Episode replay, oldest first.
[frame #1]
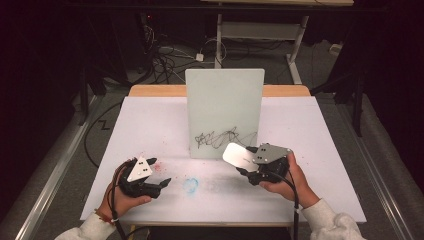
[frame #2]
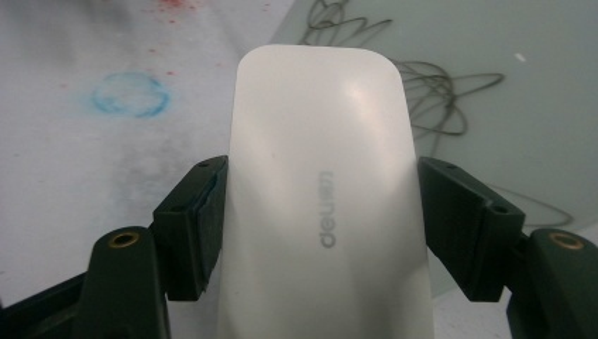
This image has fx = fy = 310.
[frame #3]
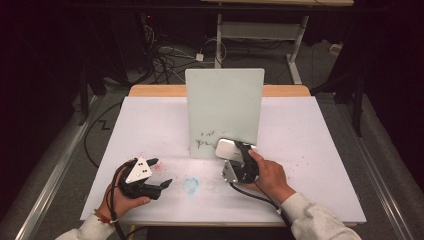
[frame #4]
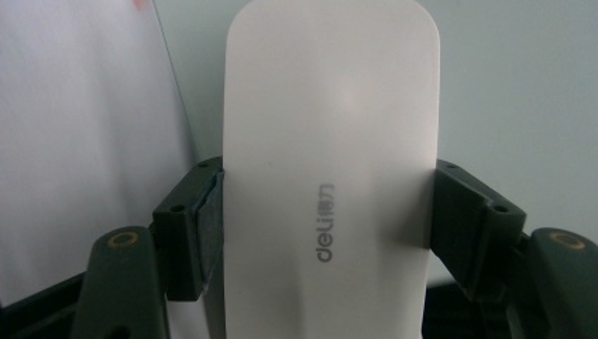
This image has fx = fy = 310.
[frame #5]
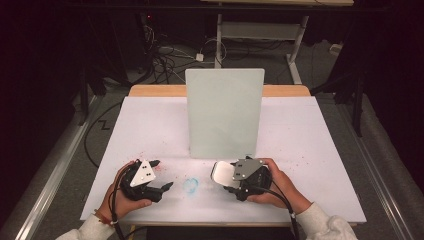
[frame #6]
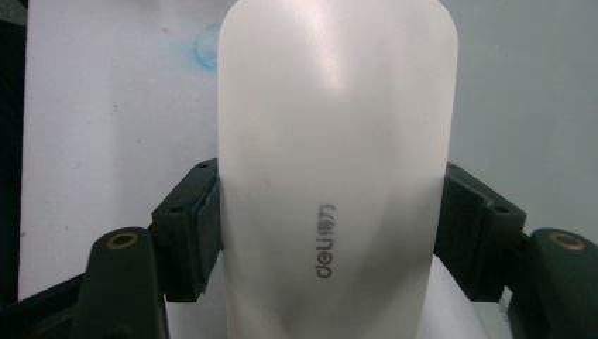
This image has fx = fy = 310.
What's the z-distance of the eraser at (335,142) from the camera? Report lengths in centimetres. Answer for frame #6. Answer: 8.2 centimeters
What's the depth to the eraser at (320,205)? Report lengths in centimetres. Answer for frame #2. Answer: 9.1 centimeters
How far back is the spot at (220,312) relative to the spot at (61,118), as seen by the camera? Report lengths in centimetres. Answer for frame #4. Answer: 2.4 centimeters
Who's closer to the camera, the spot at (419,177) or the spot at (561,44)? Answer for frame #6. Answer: the spot at (419,177)
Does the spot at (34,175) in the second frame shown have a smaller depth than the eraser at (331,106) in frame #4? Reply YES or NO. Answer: NO
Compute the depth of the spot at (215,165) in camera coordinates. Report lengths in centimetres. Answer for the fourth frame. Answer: 9.3 centimeters
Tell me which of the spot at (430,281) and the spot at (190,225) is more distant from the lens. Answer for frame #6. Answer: the spot at (430,281)
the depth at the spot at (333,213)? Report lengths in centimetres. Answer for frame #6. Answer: 8.5 centimeters
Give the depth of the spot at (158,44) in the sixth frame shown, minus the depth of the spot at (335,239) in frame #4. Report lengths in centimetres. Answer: 8.5 centimeters
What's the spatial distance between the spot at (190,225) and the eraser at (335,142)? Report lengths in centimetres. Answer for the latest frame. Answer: 4.2 centimeters
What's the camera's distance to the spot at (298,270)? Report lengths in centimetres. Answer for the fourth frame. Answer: 9.2 centimeters
